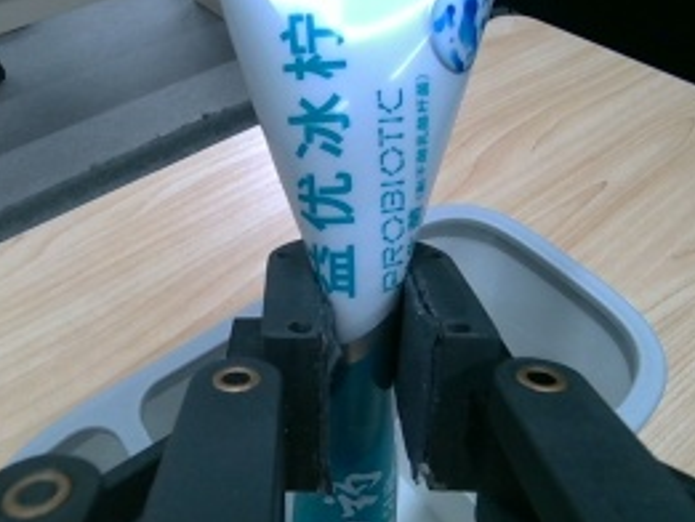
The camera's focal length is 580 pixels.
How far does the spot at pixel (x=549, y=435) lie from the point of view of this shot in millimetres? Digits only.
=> 65
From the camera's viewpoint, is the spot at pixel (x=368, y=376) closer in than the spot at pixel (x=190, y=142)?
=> yes
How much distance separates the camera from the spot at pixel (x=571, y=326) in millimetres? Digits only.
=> 160
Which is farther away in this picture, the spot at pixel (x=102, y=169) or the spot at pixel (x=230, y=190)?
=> spot at pixel (x=102, y=169)
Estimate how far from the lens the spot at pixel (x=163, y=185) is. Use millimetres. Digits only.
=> 350
